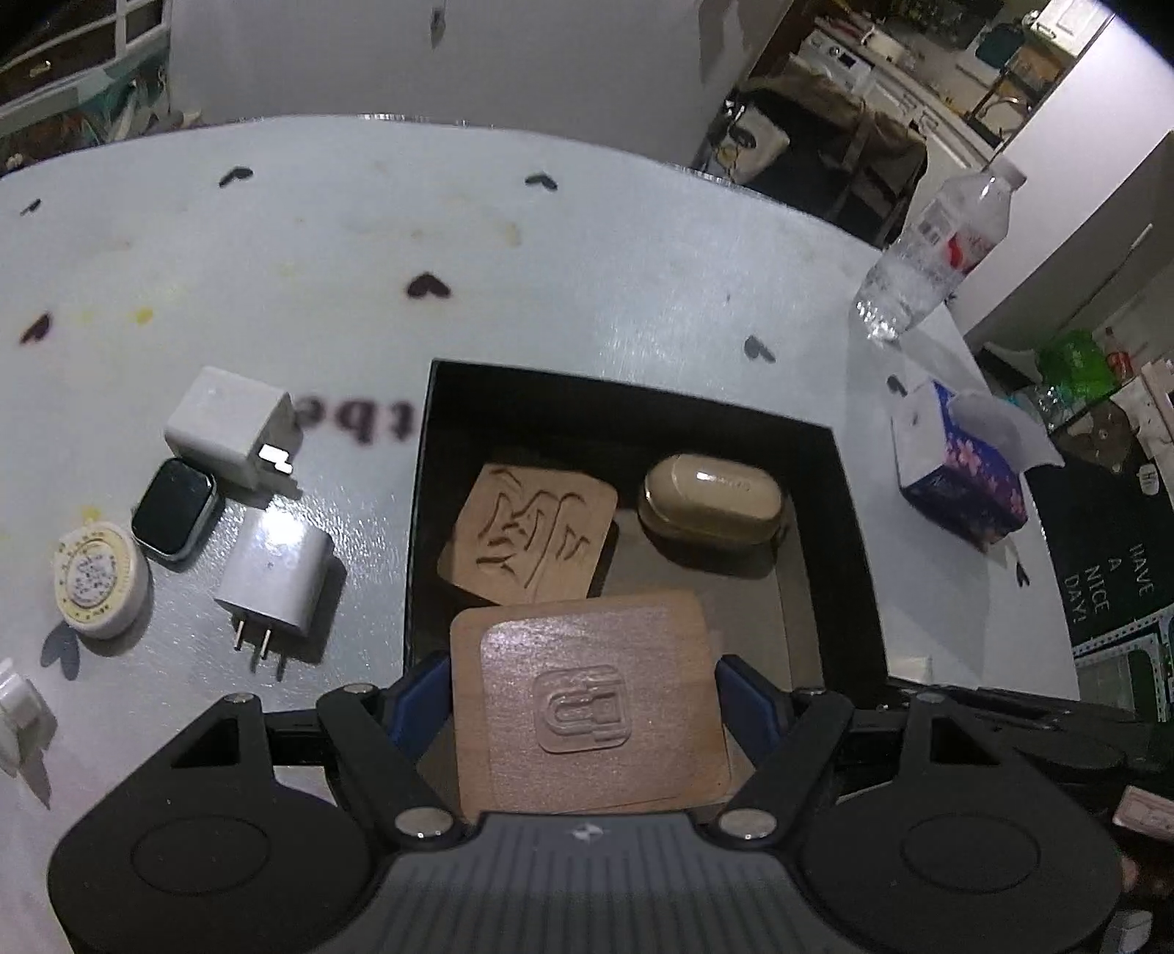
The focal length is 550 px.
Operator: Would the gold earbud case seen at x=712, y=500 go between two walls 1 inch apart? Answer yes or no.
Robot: No
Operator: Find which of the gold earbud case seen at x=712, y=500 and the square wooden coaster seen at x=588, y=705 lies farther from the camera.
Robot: The gold earbud case, I'd say.
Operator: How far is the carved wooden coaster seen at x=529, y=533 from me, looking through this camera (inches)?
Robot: Depth: 9.1 inches.
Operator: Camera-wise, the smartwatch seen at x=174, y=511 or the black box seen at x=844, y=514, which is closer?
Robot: The smartwatch, I think.
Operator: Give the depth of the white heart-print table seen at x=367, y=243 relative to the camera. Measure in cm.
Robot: The depth is 30.0 centimetres.
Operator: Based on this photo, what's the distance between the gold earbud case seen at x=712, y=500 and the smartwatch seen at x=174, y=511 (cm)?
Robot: Straight line: 24.7 centimetres.
